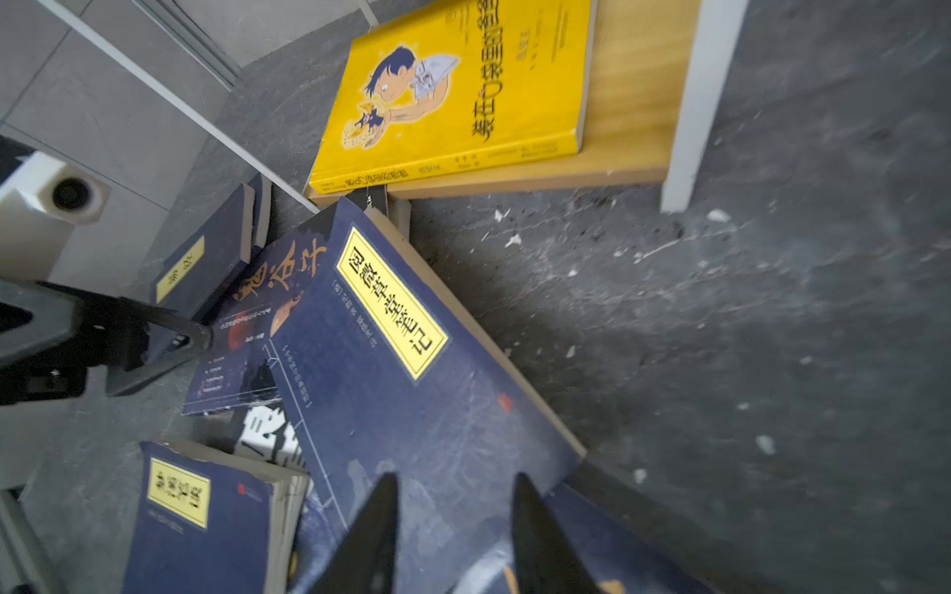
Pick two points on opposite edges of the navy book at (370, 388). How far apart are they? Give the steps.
True span ≈ 18.2 cm
Endpoints: (298, 304), (499, 539)
Span in pixels = sqrt((499 - 298)^2 + (539 - 304)^2) = 309 px
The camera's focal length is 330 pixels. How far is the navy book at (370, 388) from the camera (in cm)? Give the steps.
Distance = focal length * true span / span in pixels = 330 * 18.2 / 309 = 19.4 cm
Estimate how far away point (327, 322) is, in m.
0.22
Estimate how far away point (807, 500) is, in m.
0.13
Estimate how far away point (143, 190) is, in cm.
57.9
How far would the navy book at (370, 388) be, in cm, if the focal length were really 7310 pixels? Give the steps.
Distance = focal length * true span / span in pixels = 7310 * 18.2 / 309 = 430.6 cm
